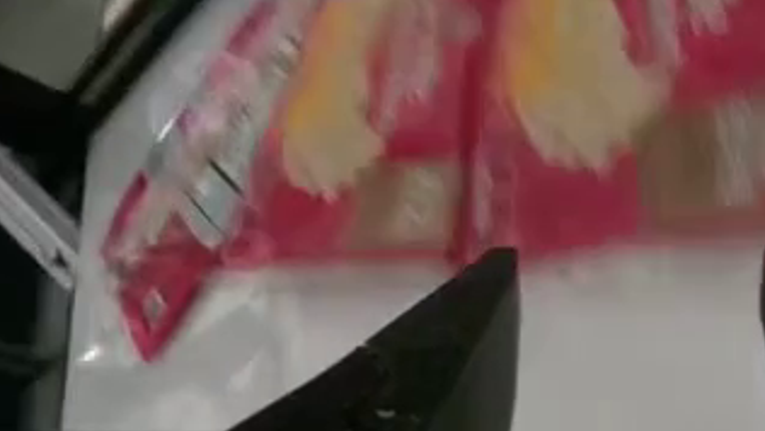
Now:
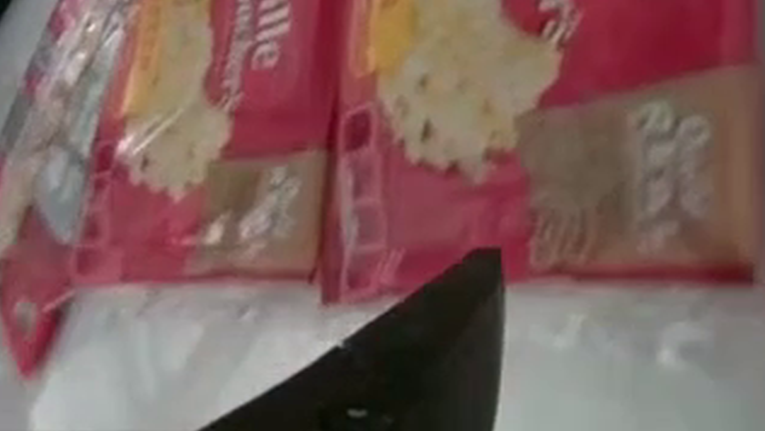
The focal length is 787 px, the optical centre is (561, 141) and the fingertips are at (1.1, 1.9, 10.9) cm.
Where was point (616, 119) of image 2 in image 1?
[709, 118]
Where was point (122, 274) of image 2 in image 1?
[273, 255]
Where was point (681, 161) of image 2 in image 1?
[756, 140]
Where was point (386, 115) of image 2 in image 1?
[523, 128]
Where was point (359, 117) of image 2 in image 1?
[499, 132]
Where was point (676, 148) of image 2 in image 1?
[752, 131]
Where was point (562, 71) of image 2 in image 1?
[670, 89]
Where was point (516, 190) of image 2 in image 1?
[631, 173]
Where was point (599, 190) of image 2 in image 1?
[694, 166]
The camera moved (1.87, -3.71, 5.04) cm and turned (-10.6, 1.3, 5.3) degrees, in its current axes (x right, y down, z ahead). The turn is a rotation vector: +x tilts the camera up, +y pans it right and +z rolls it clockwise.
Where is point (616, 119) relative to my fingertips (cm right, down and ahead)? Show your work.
In image 1: (709, 118)
Lens distortion: small
Corrected for the turn = (709, 118) rotated by (10.6, -1.3, -5.3) degrees = (684, -43)
Parallax in y = -43 - 119 = -162 px
Pixels from centre = -43 - 141 = -184 px
Depth = (focal length * move down - pixels from centre * move ahead) / parallax = (787 * (-3.71) - (-184) * 5.04) / (-162) = (-2919.77 - (-927.36)) / (-162) = -1992.41 / (-162) = 12.3 cm
Right of the camera = (x - centre x) * depth / focal length = (616 - 561) * 12.3 / 787 = 0.9 cm
Down from the camera = (y - centre y) * depth / focal length = (119 - 141) * 12.3 / 787 = -0.3 cm
Offset = (right, down, depth) - fingertips = (0.9, -0.3, 12.3) - (1.1, 1.9, 10.9) = (-0.2, -2.2, 1.4) cm
Between the fingers? no
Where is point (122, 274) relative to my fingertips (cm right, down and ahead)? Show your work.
In image 1: (273, 255)
Lens distortion: small
Corrected for the turn = (273, 255) rotated by (10.6, -1.3, -5.3) degrees = (261, 136)
Parallax in x = 261 - 122 = 139 px
Pixels from centre = 261 - 561 = -300 px
Depth = (focal length * move right - pixels from centre * move ahead) / parallax = (787 * 1.87 - (-300) * 5.04) / 139 = (1471.69 - (-1512)) / 139 = 2983.69 / 139 = 21.5 cm
Right of the camera: about -12.2 cm
Down from the camera: about 3.7 cm
Offset = (right, down, depth) - fingertips = (-12.2, 3.7, 21.5) - (1.1, 1.9, 10.9) = (-13.3, 1.8, 10.6) cm
Between the fingers? no
